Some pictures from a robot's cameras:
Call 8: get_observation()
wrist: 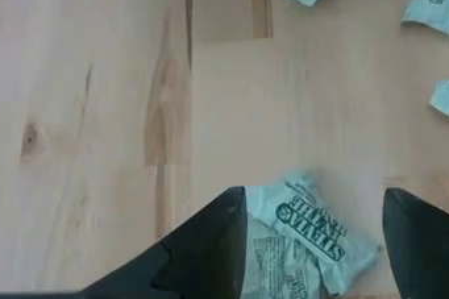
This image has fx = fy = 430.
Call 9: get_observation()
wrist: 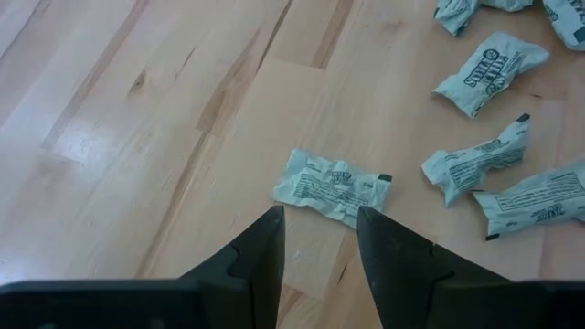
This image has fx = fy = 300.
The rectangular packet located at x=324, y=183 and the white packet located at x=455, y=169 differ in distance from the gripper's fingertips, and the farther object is the white packet.
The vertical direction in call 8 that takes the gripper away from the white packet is up.
